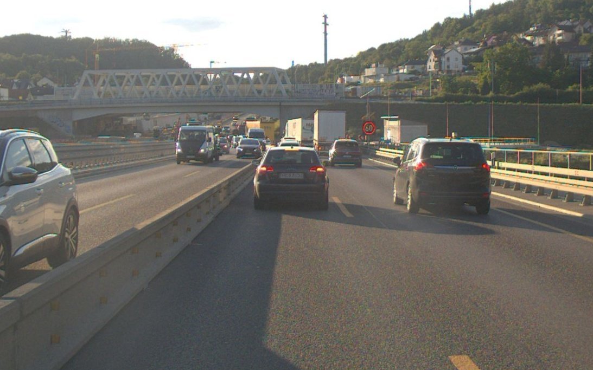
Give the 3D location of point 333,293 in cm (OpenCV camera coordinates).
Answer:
(38, 106, 900)

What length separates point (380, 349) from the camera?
258 inches

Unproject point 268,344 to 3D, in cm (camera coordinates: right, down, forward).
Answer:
(-21, 117, 679)

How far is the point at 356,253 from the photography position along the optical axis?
1225cm

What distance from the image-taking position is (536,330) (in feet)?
23.9

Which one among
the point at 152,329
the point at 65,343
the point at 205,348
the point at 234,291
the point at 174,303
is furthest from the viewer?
the point at 234,291

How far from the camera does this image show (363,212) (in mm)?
19143

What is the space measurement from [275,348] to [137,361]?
1.03 m

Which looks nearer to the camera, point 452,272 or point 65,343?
point 65,343

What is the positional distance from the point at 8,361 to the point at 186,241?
743 cm

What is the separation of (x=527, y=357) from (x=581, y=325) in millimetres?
1229

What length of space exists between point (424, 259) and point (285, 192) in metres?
7.50

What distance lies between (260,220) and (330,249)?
15.9 ft

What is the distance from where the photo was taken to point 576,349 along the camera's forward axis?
6691 millimetres

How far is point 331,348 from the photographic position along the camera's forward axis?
6696 millimetres

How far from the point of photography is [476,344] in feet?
22.3

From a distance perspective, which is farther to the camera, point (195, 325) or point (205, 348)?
point (195, 325)

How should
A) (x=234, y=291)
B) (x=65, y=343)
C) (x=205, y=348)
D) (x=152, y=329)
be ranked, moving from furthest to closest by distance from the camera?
(x=234, y=291)
(x=152, y=329)
(x=205, y=348)
(x=65, y=343)

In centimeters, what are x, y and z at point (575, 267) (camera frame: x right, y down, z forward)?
(348, 99, 1092)

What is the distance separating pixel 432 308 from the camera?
27.3 ft

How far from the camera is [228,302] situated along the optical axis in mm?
8460

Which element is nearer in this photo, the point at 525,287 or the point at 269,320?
the point at 269,320

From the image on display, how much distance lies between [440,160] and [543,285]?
352 inches
